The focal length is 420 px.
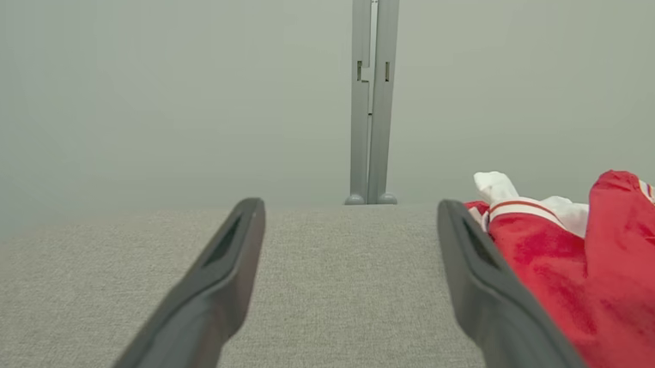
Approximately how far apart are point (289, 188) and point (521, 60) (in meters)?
0.498

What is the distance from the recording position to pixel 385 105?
783mm

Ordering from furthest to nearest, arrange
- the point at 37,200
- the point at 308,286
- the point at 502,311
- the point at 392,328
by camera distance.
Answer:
1. the point at 37,200
2. the point at 308,286
3. the point at 392,328
4. the point at 502,311

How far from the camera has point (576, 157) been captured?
0.844 metres

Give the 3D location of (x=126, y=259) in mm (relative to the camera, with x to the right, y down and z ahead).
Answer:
(-192, 73, 403)

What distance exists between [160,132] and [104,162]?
4.97 inches

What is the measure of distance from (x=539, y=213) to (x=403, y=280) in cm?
12.4

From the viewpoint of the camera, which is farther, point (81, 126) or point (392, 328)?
point (81, 126)

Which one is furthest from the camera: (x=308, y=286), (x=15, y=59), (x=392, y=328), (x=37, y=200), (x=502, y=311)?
(x=37, y=200)

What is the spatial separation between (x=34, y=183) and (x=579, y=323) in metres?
0.902

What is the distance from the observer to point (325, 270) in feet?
1.226

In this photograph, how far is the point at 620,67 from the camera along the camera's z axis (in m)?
0.777

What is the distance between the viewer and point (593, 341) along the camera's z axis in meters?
0.236

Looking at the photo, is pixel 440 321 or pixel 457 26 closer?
pixel 440 321

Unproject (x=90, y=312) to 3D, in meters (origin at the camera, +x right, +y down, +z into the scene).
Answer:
(-0.189, 0.103, 0.333)

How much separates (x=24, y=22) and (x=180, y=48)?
0.832 feet

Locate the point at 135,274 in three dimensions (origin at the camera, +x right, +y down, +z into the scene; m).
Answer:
(-0.172, 0.082, 0.377)

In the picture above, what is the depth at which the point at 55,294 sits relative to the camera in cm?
35.7

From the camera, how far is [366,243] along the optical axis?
16.58 inches

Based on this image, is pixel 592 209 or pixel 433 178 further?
pixel 433 178

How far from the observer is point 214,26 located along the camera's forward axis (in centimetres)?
71.2

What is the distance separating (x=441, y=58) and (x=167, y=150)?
532mm

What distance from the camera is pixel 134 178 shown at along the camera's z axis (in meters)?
0.806
